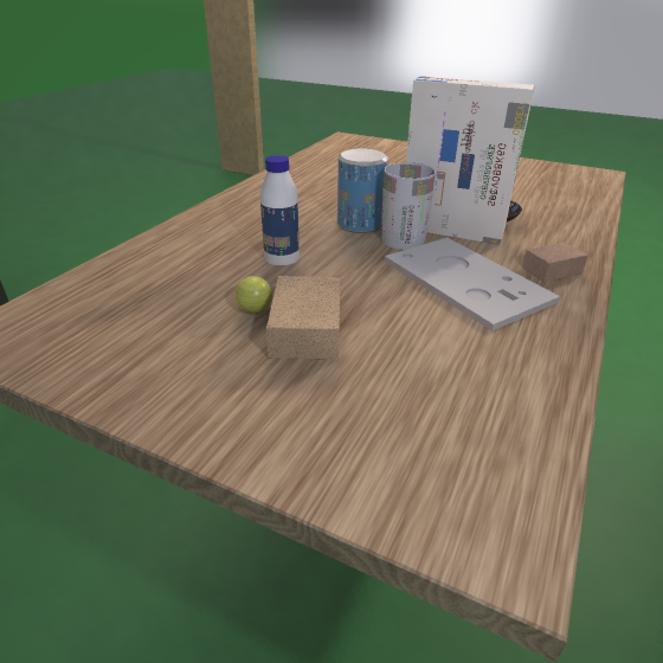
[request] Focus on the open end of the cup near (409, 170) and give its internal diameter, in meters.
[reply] 0.07
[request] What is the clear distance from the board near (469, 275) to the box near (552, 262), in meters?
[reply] 0.03
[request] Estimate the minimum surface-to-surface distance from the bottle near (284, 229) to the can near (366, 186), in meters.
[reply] 0.10
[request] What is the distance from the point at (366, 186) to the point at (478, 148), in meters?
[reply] 0.16
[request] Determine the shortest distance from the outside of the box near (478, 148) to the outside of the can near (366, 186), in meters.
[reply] 0.03
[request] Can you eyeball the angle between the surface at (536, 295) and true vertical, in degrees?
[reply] 90
